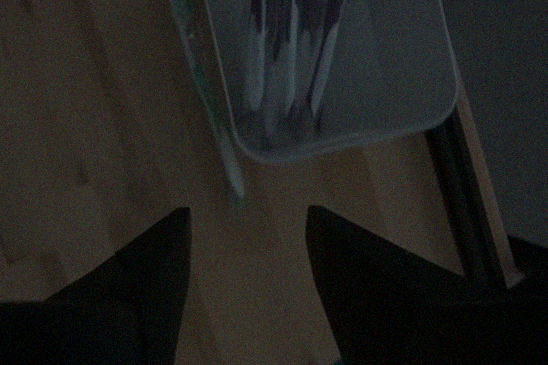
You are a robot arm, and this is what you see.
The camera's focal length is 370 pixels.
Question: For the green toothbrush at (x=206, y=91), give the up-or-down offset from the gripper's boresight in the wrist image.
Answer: 0.005 metres up

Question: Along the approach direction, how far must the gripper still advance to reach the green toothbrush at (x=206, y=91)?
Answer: 0.201 metres

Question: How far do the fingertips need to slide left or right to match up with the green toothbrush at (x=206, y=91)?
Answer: 0.023 metres to the left

